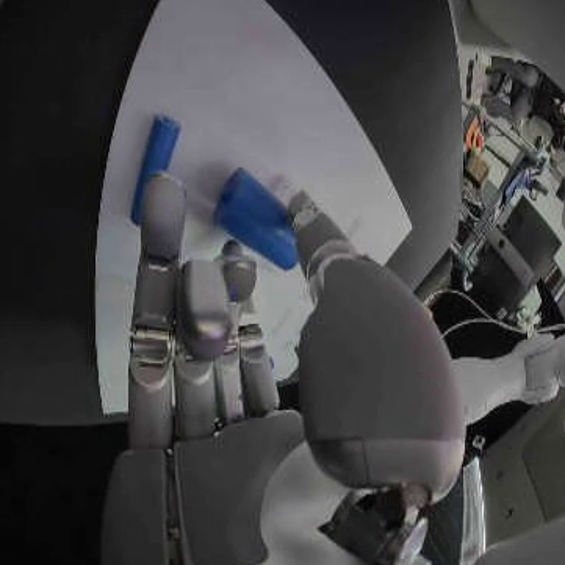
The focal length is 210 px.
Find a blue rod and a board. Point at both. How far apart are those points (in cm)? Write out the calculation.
Blue rod: at (154, 163), depth ≈ 8.7 cm
Board: at (224, 91), depth ≈ 9.3 cm
Difference in the image plane ≈ 4.9 cm
Depth difference = 9.3 − 8.7 = 0.6 cm
Distance = √(difference in the image plane² + depth difference²) = √(4.9² + 0.6²) = 4.9 cm
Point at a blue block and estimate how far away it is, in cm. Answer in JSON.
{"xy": [259, 218], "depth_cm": 11.6}
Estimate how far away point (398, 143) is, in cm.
17.7
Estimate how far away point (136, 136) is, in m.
0.085
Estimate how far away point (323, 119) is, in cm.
12.9
